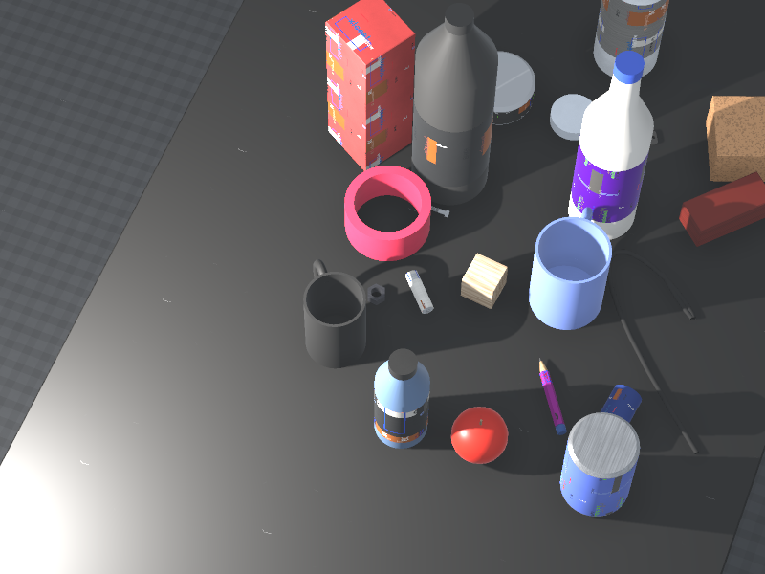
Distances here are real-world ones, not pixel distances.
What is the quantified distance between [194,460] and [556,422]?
39.1cm

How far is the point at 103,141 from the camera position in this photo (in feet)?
10.88

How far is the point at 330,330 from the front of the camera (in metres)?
2.31

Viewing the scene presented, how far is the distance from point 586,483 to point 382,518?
0.23 metres

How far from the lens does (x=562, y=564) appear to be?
7.479 feet

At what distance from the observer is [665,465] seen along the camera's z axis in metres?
2.33

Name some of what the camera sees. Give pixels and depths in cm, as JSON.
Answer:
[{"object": "box", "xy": [370, 81], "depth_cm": 234.5}, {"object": "battery", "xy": [419, 292], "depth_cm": 241.6}]

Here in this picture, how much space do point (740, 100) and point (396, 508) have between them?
2.044ft

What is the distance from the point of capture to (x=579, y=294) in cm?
233.7

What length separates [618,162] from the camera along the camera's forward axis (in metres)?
2.31

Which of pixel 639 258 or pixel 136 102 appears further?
pixel 136 102

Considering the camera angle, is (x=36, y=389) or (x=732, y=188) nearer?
(x=732, y=188)

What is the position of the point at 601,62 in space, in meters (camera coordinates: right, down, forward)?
(0.258, -0.264, 2.565)

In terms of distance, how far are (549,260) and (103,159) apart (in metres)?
1.08

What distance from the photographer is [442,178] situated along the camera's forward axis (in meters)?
2.44

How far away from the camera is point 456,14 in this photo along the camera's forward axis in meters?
2.23

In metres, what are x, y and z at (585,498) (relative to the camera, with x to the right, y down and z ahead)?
(0.212, 0.221, 2.266)
